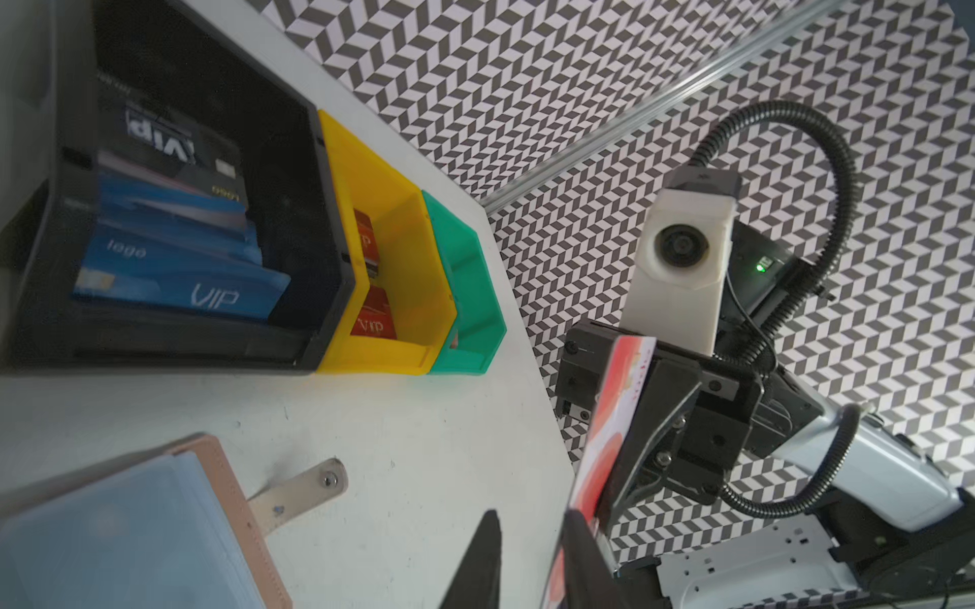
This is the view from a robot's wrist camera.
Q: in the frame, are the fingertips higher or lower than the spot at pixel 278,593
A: higher
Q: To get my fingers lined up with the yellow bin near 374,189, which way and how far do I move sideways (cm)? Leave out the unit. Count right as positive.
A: -13.9
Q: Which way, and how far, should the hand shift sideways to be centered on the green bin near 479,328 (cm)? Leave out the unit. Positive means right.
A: -4.8
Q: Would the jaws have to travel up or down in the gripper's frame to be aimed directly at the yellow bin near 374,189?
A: up
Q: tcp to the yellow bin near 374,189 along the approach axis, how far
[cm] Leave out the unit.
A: 29.5
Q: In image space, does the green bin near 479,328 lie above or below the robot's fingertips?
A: above
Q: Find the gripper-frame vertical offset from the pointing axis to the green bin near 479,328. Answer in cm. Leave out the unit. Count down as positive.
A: 12.7
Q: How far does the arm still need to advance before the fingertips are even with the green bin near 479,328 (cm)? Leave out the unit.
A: 35.3
